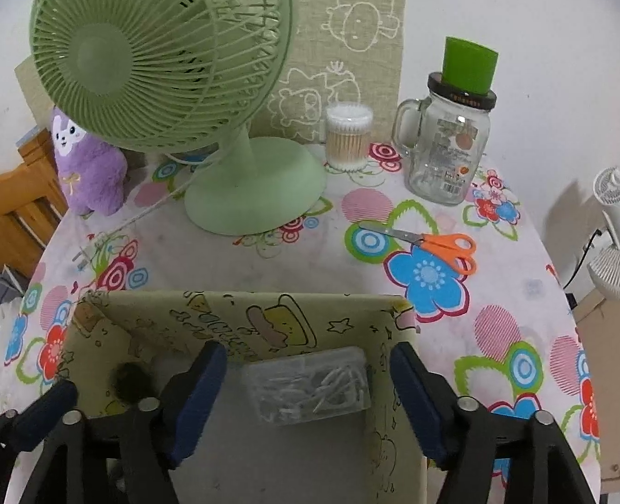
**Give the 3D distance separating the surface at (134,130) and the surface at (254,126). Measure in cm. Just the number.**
24.3

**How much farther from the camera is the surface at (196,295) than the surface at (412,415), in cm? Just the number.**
6.2

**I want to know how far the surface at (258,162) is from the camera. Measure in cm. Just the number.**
32.7

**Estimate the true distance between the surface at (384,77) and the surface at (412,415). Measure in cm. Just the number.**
38.3

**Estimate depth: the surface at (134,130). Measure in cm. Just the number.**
16.1

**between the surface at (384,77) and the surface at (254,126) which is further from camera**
surface at (254,126)

